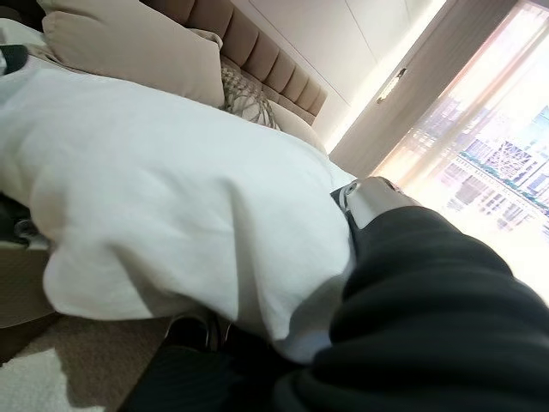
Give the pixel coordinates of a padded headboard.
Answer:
(267, 60)

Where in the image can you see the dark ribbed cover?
[412, 292]

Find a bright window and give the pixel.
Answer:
(480, 146)

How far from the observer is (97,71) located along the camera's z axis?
70.8 centimetres
